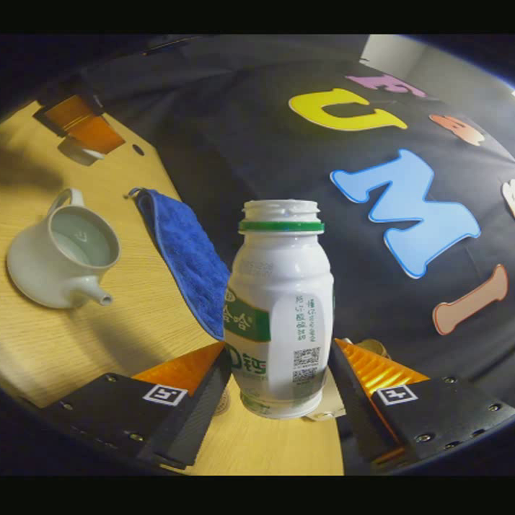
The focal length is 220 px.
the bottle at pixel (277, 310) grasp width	0.055 m
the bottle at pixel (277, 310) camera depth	0.095 m
